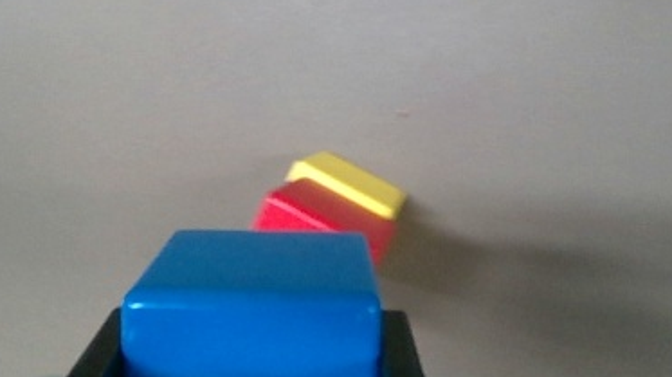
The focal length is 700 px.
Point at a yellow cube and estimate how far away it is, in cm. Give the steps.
Location: (326, 168)
Edge pixels: (296, 162), (402, 202)
Size in the image = √((402 - 296)² + (202 - 162)²) = 113 px
Real size ≈ 5.7 cm
Distance = focal length × real size / size in the image = 700 × 5.7 / 113 = 35.3 cm
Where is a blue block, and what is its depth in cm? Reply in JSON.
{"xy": [251, 331], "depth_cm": 12.8}
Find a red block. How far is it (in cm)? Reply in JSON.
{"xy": [298, 204], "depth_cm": 28.4}
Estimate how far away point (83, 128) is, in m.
0.42
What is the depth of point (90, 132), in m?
0.42
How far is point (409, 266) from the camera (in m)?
0.37
